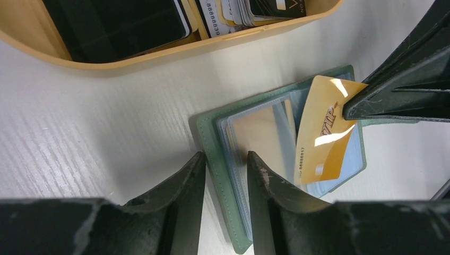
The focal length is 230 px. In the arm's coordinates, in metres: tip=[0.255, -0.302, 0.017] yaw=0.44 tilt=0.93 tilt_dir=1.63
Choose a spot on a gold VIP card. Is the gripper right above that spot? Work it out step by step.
Gold VIP card: at (325, 130)
Spot straight below the gripper: (223, 156)
Offset right in the picture ≈ 0.083 m
Offset up in the picture ≈ 0.014 m
Picture right, in the arm's axes = (cos(yaw), sin(yaw)) = (cos(0.44), sin(0.44)) = (0.905, 0.426)
Picture up, in the arm's axes = (-sin(yaw), cos(yaw)) = (-0.426, 0.905)
Move = offset right × picture right + offset up × picture up = 0.083 × (0.905, 0.426) + 0.014 × (-0.426, 0.905) = (0.069, 0.048) m
New position = tip + move = (0.255, -0.302) + (0.069, 0.048) = (0.324, -0.254) m
Distance to move = √(0.069² + 0.048²) = 0.084 m
Lined up (within 0.02 m)? 0.084 ≥ 0.02, so no
